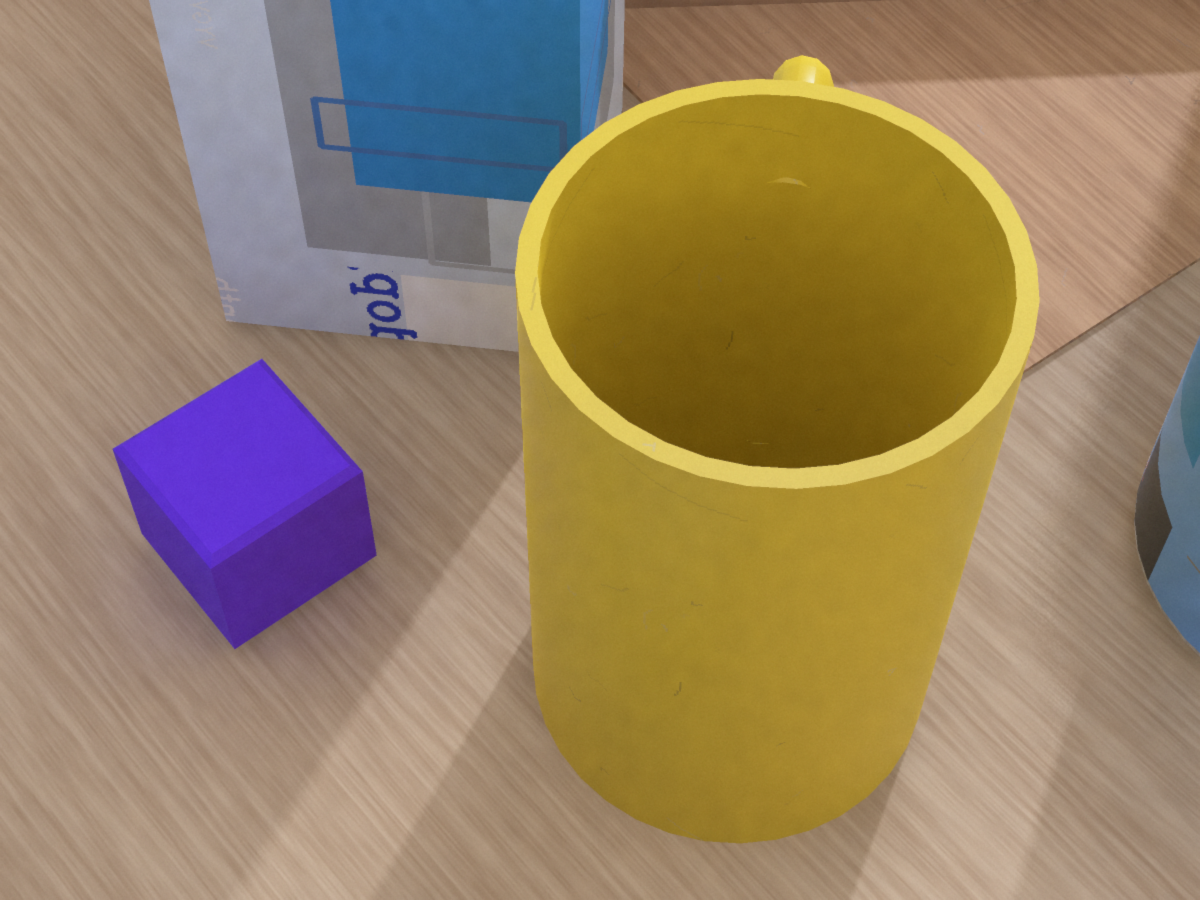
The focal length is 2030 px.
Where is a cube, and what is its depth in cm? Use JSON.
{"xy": [248, 501], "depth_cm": 34.5}
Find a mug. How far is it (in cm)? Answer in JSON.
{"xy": [758, 350], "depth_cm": 34.0}
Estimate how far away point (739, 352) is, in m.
0.341
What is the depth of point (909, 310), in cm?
31.3
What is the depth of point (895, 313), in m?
0.317
